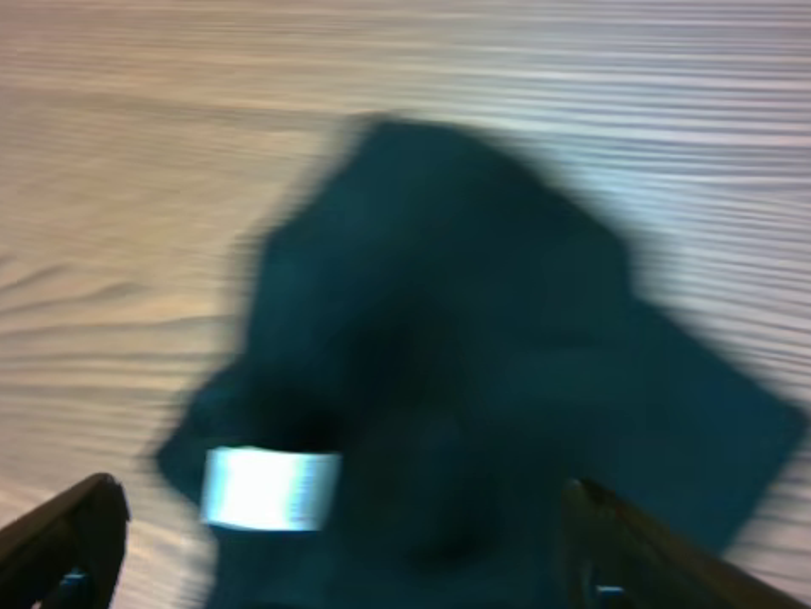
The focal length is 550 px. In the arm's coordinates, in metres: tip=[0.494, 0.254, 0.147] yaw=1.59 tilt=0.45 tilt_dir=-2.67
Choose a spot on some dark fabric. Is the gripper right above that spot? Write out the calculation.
Dark fabric: at (458, 356)
Going straight down, the gripper lands at: (411, 375)
Offset right in the image ≈ 0.020 m
Offset up in the image ≈ 0.009 m
Image right, in the arm's axes = (cos(yaw), sin(yaw)) = (cos(1.59), sin(1.59)) = (-0.019, 1.000)
Image up, in the arm's axes = (-sin(yaw), cos(yaw)) = (-1.000, -0.019)
Move = offset right × image right + offset up × image up = 0.020 × (-0.019, 1.000) + 0.009 × (-1.000, -0.019) = (-0.009, 0.020) m
Goal = tip + move = (0.494, 0.254) + (-0.009, 0.020) = (0.485, 0.274) m
Length of the move = √((-0.009)² + 0.020²) = 0.022 m
Lined up (within 0.02 m)? 0.022 ≥ 0.02, so no
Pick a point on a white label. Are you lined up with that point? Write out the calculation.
White label: at (269, 487)
Going straight down, the gripper lands at: (411, 375)
Offset right in the image ≈ -0.065 m
Offset up in the image ≈ -0.056 m
Image right, in the arm's axes = (cos(yaw), sin(yaw)) = (cos(1.59), sin(1.59)) = (-0.019, 1.000)
Image up, in the arm's axes = (-sin(yaw), cos(yaw)) = (-1.000, -0.019)
Move = offset right × image right + offset up × image up = -0.065 × (-0.019, 1.000) + (-0.056) × (-1.000, -0.019) = (0.057, -0.064) m
Goal = tip + move = (0.494, 0.254) + (0.057, -0.064) = (0.551, 0.190) m
Length of the move = √(0.057² + (-0.064)²) = 0.086 m
Lined up (within 0.02 m)? 0.086 ≥ 0.02, so no
